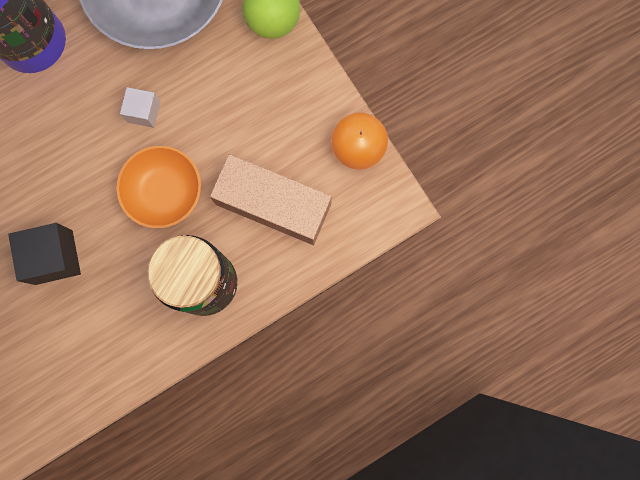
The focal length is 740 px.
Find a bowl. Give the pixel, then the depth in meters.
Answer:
[158, 186], 0.905 meters

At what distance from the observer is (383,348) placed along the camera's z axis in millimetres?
1487

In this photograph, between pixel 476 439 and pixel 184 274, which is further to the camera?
pixel 476 439

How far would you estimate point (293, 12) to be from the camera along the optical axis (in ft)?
2.913

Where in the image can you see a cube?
(140, 107)

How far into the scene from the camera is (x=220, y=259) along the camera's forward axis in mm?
771

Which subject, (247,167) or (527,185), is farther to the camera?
(527,185)

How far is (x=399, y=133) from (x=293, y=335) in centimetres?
47.6

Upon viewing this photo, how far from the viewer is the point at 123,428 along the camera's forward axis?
4.813 feet

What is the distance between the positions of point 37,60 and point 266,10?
0.947ft

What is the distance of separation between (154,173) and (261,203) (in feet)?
0.498

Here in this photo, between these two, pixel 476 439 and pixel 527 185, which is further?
pixel 527 185

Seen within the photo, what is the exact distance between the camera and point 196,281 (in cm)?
74.9

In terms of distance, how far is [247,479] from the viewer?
1.452 m

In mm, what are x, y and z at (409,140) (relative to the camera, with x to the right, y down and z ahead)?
(188, -209, 1549)

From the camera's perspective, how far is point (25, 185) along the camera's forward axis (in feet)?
2.986

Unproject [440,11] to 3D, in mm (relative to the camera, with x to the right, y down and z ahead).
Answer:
(260, -492, 1589)

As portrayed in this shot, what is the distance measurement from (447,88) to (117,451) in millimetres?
1005

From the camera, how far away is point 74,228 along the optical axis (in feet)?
2.960
